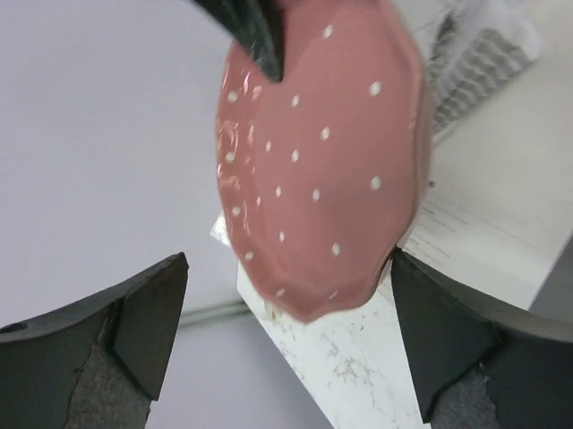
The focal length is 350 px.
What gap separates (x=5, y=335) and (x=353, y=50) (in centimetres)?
16.7

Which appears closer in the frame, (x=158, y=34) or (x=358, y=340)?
(x=358, y=340)

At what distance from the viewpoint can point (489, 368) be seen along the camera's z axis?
2.92 inches

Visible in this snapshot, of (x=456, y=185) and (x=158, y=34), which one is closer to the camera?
(x=456, y=185)

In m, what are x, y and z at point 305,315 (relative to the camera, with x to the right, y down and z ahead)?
(0.008, 0.055, 0.194)

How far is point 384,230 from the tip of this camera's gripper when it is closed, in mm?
44

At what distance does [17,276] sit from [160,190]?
250mm

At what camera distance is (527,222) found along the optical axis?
222 mm

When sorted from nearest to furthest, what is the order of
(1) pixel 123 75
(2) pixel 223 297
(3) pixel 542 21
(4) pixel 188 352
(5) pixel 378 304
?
(3) pixel 542 21
(5) pixel 378 304
(1) pixel 123 75
(4) pixel 188 352
(2) pixel 223 297

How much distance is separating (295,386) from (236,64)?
1.730 feet

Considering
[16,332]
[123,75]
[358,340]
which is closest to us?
[16,332]

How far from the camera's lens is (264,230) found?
25.7 cm

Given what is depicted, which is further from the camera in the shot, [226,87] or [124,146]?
[124,146]

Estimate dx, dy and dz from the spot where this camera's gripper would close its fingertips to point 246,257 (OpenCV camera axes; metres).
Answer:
(-0.031, 0.012, 0.110)

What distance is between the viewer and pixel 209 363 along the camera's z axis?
0.620 m

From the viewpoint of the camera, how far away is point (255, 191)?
0.266 meters

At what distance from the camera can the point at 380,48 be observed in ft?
0.504

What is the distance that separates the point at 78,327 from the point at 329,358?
0.430 meters

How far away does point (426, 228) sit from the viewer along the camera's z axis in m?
0.290

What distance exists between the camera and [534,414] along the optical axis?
0.212ft

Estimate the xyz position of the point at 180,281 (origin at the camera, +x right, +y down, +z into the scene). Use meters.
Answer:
(-0.044, 0.026, 0.138)

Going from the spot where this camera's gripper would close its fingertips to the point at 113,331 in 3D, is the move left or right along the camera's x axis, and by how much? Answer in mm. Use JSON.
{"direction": "left", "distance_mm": 43}

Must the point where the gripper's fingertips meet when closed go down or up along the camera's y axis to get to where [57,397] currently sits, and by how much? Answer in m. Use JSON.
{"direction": "down", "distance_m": 0.017}

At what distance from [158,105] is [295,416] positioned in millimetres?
533

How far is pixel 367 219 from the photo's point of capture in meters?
0.163

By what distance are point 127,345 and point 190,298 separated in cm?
64.4

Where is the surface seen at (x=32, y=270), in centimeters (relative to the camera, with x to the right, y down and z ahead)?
(-40.6, 8.6, 54.3)
